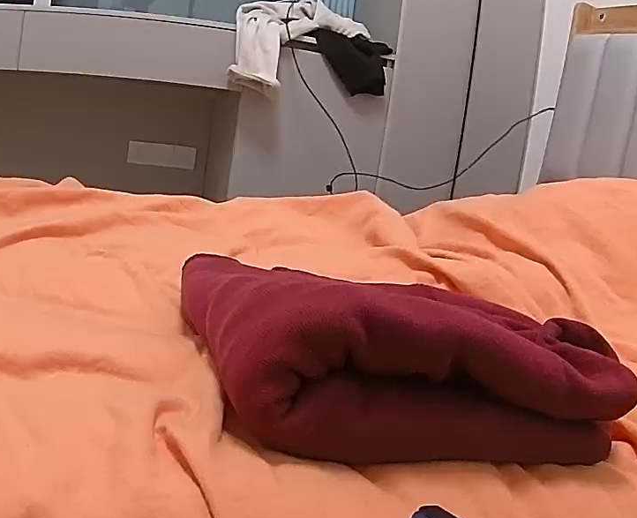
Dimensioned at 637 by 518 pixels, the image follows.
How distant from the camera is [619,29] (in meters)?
1.550

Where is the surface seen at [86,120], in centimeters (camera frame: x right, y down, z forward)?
(-83.3, -53.0, 229.4)

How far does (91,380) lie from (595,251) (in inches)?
21.75

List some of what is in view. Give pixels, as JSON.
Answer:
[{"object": "dark red garment", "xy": [399, 368]}]

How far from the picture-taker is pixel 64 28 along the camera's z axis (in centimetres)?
174.1

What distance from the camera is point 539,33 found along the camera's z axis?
2170 mm

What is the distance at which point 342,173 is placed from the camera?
2069 mm

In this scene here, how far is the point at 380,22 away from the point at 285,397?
2127mm

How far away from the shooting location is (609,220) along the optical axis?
692mm

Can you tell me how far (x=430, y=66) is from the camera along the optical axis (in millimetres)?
2083

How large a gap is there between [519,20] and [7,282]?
83.68 inches

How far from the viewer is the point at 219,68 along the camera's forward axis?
1.903 metres

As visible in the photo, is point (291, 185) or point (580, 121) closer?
point (580, 121)

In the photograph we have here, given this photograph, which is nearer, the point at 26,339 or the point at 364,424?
the point at 364,424

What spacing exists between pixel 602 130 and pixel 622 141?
0.082 metres

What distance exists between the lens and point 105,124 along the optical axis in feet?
7.611

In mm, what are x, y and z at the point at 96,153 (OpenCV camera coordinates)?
(-808, -409, 2333)

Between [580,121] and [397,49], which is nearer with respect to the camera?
[580,121]
